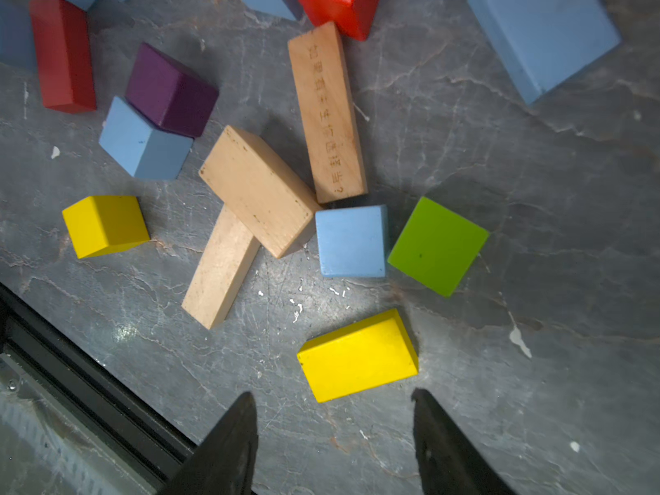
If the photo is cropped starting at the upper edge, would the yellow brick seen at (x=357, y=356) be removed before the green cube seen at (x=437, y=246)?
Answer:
No.
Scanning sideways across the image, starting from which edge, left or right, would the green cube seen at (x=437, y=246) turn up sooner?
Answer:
Right.
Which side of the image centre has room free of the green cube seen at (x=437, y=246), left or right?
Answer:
Left.
